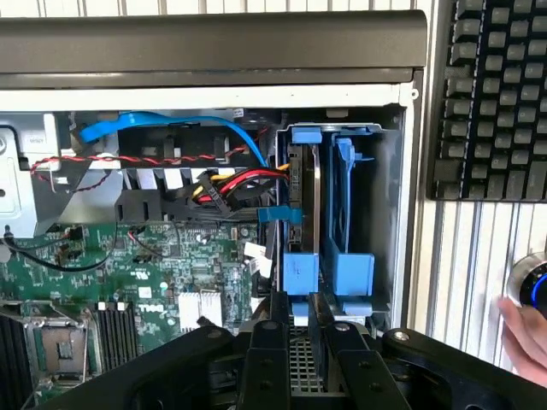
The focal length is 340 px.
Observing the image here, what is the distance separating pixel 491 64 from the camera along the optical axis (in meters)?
0.294

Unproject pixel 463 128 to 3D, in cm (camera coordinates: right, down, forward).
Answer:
(17.4, -7.3, 30.4)

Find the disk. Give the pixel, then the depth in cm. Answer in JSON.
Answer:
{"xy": [305, 213], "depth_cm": 20.4}

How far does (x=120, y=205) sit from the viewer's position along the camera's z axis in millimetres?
266

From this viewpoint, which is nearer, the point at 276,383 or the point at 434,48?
the point at 276,383

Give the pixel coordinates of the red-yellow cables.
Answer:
(231, 181)

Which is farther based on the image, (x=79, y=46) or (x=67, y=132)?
(x=67, y=132)

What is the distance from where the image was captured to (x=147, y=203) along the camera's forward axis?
26.5 centimetres

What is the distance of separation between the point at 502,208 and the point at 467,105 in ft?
0.424

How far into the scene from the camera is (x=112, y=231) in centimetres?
34.9

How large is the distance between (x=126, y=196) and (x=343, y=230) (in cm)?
16.8

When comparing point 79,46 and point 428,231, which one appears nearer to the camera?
point 79,46

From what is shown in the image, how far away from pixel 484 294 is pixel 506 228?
78mm

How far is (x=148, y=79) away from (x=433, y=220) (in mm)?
312

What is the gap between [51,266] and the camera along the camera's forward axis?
0.334 m

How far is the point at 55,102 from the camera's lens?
0.177 meters

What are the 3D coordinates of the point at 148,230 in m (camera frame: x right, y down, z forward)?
(-0.130, 0.022, 0.348)

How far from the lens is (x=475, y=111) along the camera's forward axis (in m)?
0.304

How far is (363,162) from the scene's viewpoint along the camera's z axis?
0.785ft
